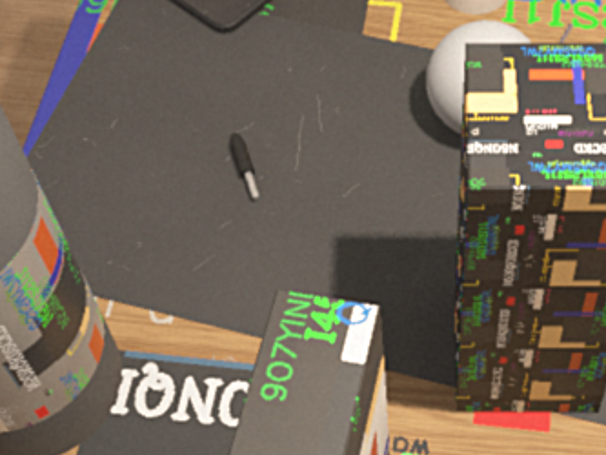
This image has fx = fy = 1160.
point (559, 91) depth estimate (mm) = 429
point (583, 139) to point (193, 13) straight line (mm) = 371
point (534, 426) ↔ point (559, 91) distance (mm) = 205
